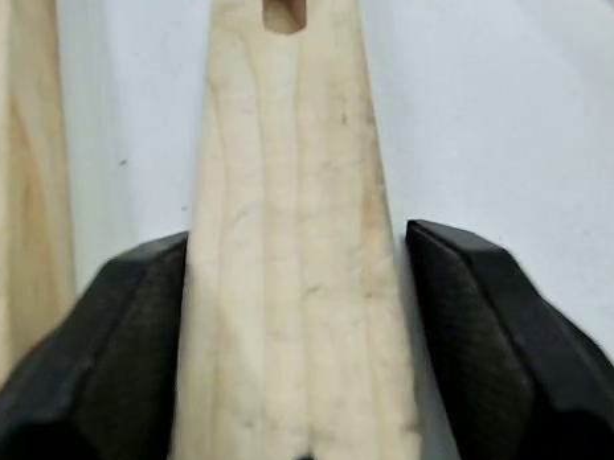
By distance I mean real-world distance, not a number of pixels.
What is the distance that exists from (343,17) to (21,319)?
0.101 m

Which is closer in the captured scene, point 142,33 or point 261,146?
point 261,146

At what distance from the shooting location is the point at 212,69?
96 millimetres

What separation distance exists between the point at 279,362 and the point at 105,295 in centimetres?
3.2

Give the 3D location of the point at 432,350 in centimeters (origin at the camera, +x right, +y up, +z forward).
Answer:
(2.7, -2.6, 9.0)

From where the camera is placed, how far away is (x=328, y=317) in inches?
2.91

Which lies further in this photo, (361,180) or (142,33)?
(142,33)

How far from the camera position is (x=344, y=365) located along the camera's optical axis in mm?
72

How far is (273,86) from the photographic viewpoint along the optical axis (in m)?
0.093

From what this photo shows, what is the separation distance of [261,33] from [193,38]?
40 mm

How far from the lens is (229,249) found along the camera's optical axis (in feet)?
0.262

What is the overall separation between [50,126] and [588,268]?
0.469 ft

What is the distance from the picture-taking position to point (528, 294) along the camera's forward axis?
0.213 feet

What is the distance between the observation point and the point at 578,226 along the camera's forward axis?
10.4 cm

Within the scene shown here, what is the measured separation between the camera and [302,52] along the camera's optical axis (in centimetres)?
9.7

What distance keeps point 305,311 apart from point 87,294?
0.123ft

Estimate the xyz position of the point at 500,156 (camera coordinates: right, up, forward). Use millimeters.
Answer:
(52, 20, 111)

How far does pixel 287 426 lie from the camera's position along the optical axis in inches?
2.65

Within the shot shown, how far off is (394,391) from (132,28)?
0.437ft

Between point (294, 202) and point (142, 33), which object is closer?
point (294, 202)

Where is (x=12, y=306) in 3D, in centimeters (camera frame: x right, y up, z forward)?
(-5.8, -1.5, 7.5)
